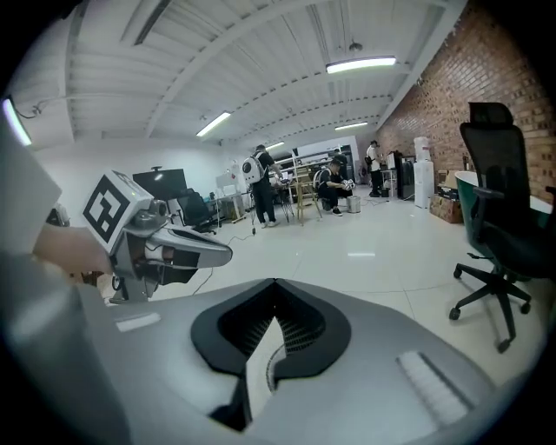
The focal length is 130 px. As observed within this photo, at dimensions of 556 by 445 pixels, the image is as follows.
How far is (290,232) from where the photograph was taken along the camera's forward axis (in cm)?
203.6

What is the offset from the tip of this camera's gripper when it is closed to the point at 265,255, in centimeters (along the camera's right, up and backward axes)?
(-13.3, -38.9, -134.1)

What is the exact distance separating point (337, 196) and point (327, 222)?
673 millimetres

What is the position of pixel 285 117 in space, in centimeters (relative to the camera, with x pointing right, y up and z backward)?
(24.7, 318.3, -361.1)

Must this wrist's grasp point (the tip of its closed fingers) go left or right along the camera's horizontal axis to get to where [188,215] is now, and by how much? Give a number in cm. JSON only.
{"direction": "left", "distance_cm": 200.9}

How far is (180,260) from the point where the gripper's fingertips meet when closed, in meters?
0.11

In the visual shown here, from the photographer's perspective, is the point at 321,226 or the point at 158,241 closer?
the point at 158,241

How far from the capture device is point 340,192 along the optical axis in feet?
8.70

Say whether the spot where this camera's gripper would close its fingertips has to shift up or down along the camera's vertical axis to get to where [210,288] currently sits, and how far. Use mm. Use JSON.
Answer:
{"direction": "down", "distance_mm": 583}

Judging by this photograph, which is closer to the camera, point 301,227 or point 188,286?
point 188,286

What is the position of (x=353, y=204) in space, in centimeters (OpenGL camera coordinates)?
(143.3, 23.5, -228.3)

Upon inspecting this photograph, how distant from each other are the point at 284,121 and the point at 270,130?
641 mm

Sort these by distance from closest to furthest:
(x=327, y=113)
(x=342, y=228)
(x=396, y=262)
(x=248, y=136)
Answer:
(x=396, y=262) → (x=342, y=228) → (x=327, y=113) → (x=248, y=136)

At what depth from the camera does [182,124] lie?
2.49 m

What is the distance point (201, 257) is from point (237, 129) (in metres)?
4.82

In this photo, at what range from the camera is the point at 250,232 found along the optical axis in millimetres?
2397

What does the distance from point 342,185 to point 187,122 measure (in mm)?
3972

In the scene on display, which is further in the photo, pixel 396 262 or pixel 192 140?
pixel 192 140

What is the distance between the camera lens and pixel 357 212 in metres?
2.30

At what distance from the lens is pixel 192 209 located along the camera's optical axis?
275.4 cm

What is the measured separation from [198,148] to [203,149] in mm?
201

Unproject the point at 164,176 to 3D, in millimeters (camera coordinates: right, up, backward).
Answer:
(-2559, 910, -2354)

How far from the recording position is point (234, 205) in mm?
3810

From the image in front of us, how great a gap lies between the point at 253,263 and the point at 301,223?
4.190 feet

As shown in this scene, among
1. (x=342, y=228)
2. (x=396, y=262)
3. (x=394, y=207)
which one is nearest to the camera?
(x=396, y=262)

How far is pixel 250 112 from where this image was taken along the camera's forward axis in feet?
9.77

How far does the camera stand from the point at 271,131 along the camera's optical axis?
4.30 meters
